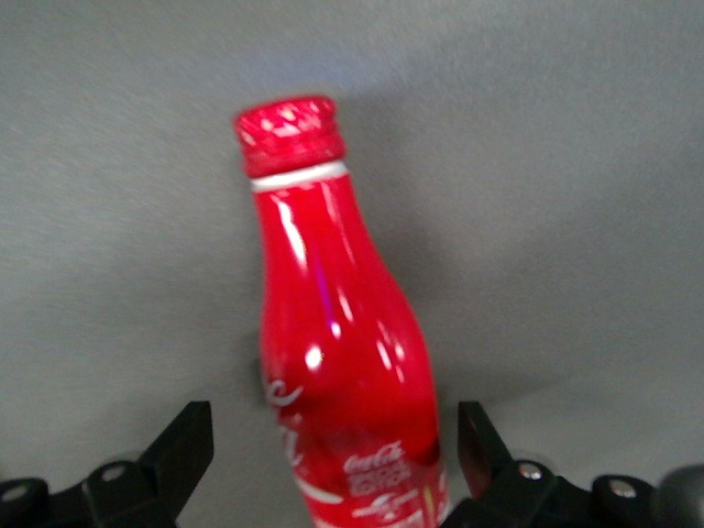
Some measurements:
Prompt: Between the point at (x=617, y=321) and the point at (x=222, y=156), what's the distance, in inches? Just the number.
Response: 6.0

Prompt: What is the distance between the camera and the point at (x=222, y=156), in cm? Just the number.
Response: 13.6

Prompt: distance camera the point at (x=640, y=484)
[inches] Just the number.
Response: 3.4

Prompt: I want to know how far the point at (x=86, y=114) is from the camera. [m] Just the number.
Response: 0.132

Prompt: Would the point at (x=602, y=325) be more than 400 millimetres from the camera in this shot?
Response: No.

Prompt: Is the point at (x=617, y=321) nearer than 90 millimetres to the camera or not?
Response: No.

